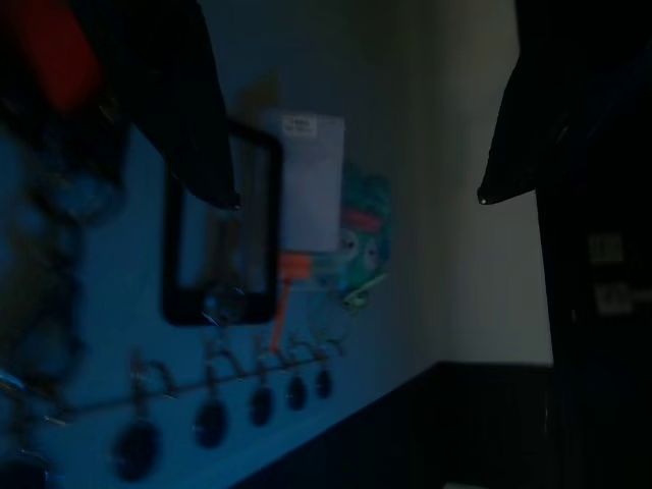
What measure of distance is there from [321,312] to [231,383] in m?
0.109

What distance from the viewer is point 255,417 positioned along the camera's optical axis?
240mm

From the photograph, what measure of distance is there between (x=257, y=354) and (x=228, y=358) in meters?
0.026

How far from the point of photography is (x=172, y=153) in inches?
3.39

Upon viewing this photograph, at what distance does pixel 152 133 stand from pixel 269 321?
0.183m

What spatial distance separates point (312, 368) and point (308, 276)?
0.250 ft

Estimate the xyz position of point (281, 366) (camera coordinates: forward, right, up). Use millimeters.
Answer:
(265, -29, -76)

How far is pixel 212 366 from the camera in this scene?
0.690 feet

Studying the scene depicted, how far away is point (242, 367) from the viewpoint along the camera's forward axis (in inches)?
9.11

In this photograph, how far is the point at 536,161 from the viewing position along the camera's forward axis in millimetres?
87

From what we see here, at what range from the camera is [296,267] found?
10.42 inches

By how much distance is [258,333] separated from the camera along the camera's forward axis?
0.245 metres

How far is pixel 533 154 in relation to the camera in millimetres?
86

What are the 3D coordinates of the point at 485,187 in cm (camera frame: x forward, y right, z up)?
(10.6, 4.2, 1.7)

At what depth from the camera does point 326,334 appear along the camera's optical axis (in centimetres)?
32.2

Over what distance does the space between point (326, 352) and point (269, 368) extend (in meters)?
0.075

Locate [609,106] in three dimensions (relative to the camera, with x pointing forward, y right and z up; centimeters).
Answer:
(7.0, 5.0, 2.5)
